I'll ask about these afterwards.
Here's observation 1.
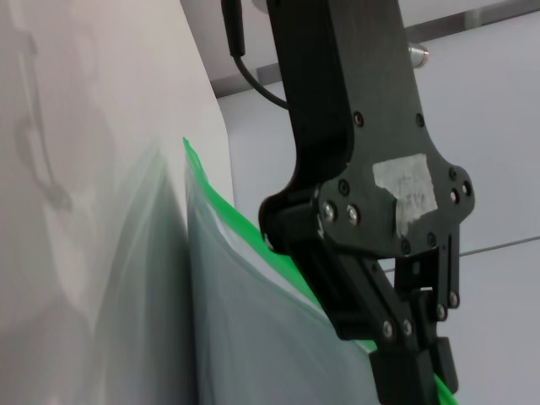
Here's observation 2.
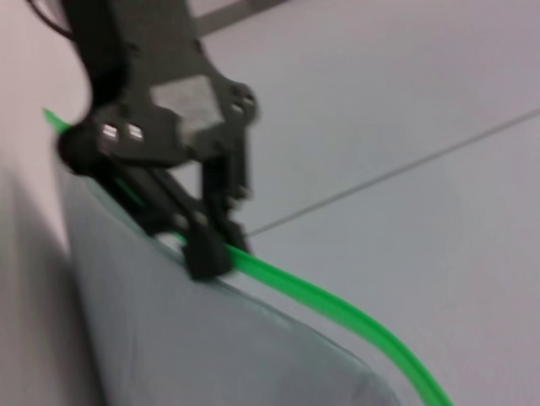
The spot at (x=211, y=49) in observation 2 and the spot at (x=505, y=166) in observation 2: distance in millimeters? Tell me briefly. Roughly 469 mm.
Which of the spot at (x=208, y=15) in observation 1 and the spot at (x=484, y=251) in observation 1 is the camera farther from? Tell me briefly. The farther one is the spot at (x=208, y=15) in observation 1.
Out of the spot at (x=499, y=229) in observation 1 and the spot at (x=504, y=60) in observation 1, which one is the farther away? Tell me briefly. The spot at (x=504, y=60) in observation 1 is farther.
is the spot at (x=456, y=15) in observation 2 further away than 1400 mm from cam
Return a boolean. false
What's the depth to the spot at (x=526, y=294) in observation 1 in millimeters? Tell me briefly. The spot at (x=526, y=294) in observation 1 sits about 472 mm away.
